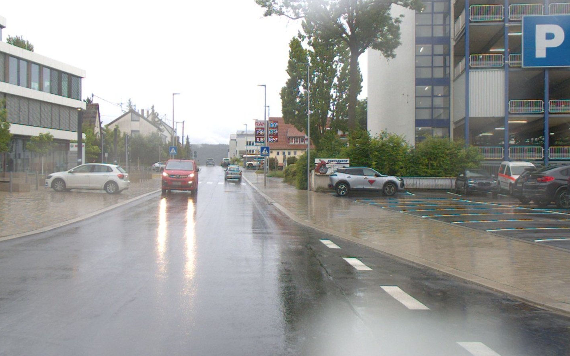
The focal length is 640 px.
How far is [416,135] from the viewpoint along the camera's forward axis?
162 ft

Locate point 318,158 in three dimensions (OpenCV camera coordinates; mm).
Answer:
(2129, -1175, 41387)

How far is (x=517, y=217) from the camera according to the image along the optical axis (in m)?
18.2

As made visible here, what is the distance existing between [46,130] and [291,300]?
77.5 m

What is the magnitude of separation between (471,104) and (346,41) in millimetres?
9539

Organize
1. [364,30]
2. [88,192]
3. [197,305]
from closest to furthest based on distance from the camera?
[197,305] < [88,192] < [364,30]

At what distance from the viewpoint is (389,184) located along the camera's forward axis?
3585 centimetres

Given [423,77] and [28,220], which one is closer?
[28,220]

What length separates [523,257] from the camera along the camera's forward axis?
11230mm

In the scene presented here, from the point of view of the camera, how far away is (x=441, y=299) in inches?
309

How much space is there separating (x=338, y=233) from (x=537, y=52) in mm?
32891

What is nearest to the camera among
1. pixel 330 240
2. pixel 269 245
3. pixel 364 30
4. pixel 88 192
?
pixel 330 240

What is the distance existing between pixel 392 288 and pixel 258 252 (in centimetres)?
4456

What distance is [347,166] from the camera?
3592 cm

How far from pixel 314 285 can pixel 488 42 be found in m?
45.0

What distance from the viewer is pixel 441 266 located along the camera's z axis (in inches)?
418

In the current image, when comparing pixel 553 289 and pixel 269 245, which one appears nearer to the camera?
pixel 553 289

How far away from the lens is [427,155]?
41.2 metres

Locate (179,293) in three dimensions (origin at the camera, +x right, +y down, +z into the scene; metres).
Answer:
(-1.29, 1.34, 7.90)

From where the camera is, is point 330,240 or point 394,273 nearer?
point 394,273

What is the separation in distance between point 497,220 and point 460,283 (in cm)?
908

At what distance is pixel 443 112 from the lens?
54.0 metres

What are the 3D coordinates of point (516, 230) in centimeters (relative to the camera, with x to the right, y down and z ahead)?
(546, 117, 1527)
